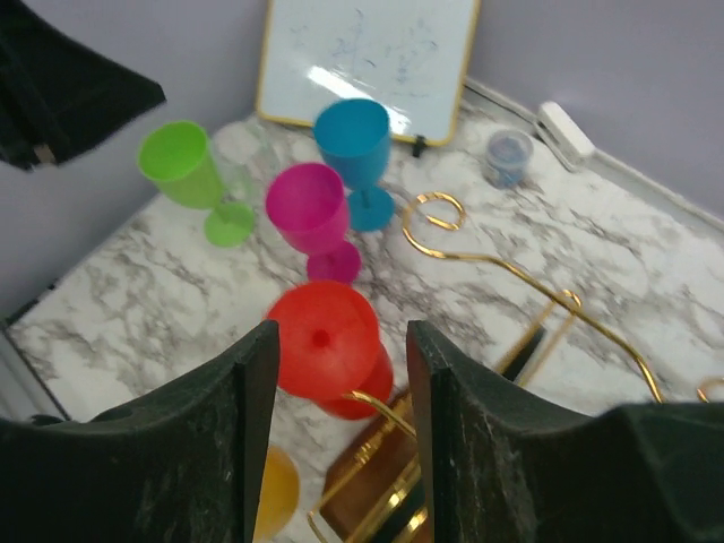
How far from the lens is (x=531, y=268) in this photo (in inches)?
22.31

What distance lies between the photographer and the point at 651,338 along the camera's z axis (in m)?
0.52

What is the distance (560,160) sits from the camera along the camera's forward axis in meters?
0.62

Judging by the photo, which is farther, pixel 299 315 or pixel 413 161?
pixel 413 161

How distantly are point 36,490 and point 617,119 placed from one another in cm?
68.7

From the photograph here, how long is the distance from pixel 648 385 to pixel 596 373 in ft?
0.18

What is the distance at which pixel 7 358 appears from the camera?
594 mm

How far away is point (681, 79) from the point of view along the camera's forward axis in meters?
0.49

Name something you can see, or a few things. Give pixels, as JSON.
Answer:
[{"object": "red glass", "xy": [322, 341]}]

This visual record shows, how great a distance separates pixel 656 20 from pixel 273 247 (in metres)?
0.52

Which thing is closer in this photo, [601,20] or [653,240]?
[601,20]

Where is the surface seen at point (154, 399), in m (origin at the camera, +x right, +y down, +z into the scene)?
(-0.040, 0.024, 0.084)

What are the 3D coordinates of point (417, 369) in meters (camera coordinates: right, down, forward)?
(0.015, 0.026, 0.122)

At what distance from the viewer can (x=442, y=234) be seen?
59.9 centimetres

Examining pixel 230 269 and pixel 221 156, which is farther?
pixel 230 269

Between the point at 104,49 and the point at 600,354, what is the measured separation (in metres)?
0.69

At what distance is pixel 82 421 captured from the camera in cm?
54.9

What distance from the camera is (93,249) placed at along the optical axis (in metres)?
0.69
